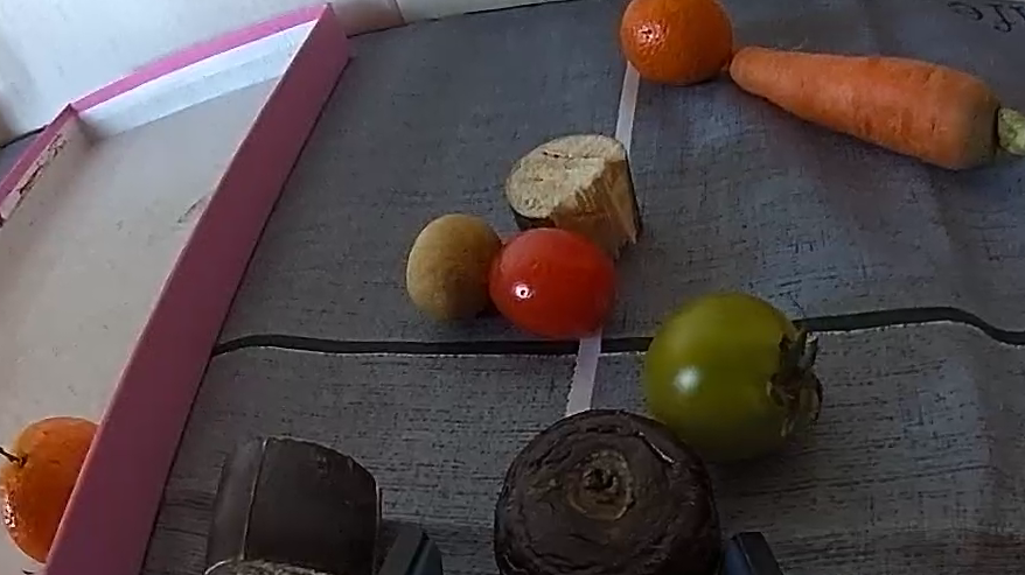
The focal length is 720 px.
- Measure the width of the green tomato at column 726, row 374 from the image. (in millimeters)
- 32 mm
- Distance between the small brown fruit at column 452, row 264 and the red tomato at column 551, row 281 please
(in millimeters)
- 27 mm
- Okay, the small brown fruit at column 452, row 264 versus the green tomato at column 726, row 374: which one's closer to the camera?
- the green tomato
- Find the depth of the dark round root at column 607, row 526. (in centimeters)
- 11.6 cm
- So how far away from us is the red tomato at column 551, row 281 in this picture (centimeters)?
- 16.0 cm
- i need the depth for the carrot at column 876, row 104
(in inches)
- 7.3 in
